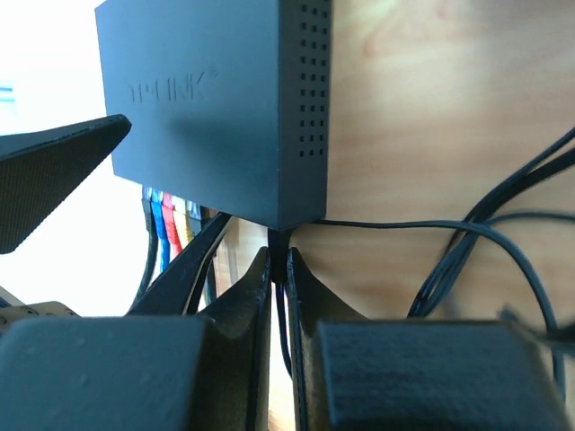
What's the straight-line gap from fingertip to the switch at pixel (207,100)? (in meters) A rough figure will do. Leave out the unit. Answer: 0.07
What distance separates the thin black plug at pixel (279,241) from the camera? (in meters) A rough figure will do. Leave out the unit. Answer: 0.14
